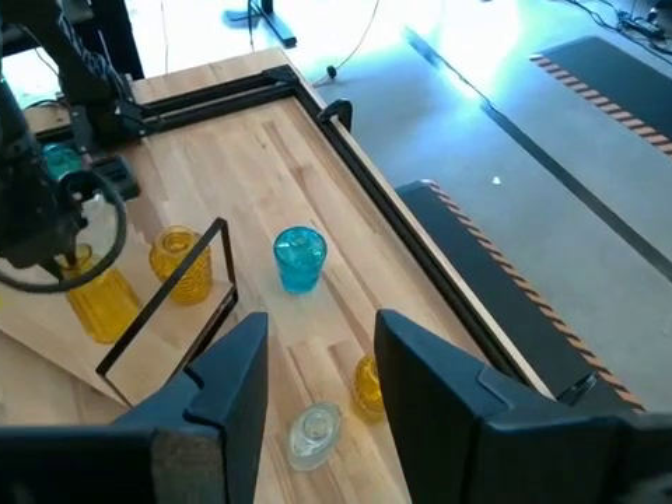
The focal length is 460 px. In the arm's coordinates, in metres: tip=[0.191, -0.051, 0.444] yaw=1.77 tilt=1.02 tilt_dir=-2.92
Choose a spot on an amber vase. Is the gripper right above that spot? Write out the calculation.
Amber vase: at (177, 240)
Where the gripper would land: below the picture
Offset right in the picture ≈ -0.144 m
Offset up in the picture ≈ 0.286 m
Picture right, in the arm's axes = (cos(yaw), sin(yaw)) = (cos(1.77), sin(1.77)) = (-0.198, 0.980)
Picture up, in the arm's axes = (-sin(yaw), cos(yaw)) = (-0.980, -0.198)
Move = offset right × picture right + offset up × picture up = -0.144 × (-0.198, 0.980) + 0.286 × (-0.980, -0.198) = (-0.252, -0.198) m
Goal = tip + move = (0.191, -0.051) + (-0.252, -0.198) = (-0.061, -0.249) m
Length of the move = √((-0.252)² + (-0.198)²) = 0.320 m
Lined up (within 0.02 m)? 0.320 ≥ 0.02, so no
